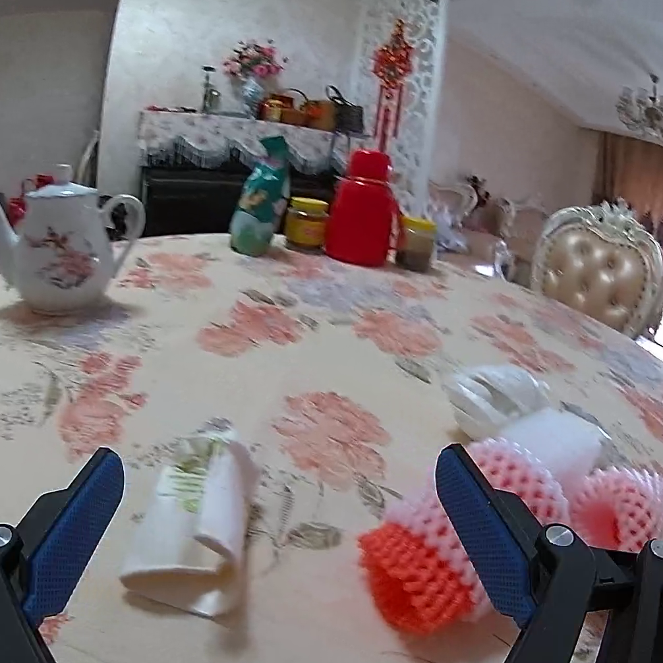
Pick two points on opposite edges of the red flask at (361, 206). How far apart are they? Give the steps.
Real span ≈ 13.5 cm
Endpoints: (333, 201), (398, 214)
Apparent span = √((398 − 333)² + (214 − 201)²) = 66 px
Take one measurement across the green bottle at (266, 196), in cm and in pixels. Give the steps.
Real span ≈ 9.0 cm
Endpoints: (242, 188), (286, 204)
Apparent span = √((286 − 242)² + (204 − 188)²) = 47 px
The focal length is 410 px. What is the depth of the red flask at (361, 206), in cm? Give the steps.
Distance from the camera = focal length × real span ÷ apparent span = 410 × 13.5 ÷ 66 = 83.9 cm
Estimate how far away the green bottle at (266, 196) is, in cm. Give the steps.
Distance from the camera = focal length × real span ÷ apparent span = 410 × 9.0 ÷ 47 = 78.5 cm
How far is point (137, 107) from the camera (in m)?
2.151
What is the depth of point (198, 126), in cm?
211.5
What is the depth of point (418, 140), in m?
2.212
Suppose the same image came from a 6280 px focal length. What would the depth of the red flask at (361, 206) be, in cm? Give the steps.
Distance from the camera = focal length × real span ÷ apparent span = 6280 × 13.5 ÷ 66 = 1284.5 cm
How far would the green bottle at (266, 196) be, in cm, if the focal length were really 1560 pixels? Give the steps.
Distance from the camera = focal length × real span ÷ apparent span = 1560 × 9.0 ÷ 47 = 298.7 cm
